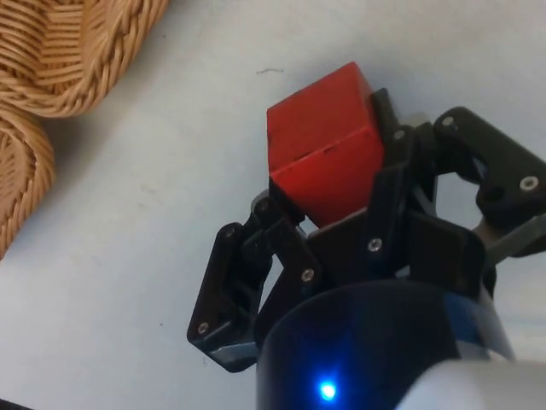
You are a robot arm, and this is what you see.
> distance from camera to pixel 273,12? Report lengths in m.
0.284 m
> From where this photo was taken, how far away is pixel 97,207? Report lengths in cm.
39.1 cm
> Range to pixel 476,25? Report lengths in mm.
286 mm
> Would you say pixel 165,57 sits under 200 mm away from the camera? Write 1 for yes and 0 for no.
0
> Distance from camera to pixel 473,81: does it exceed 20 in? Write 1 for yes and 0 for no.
0
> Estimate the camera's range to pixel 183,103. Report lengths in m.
0.325 m
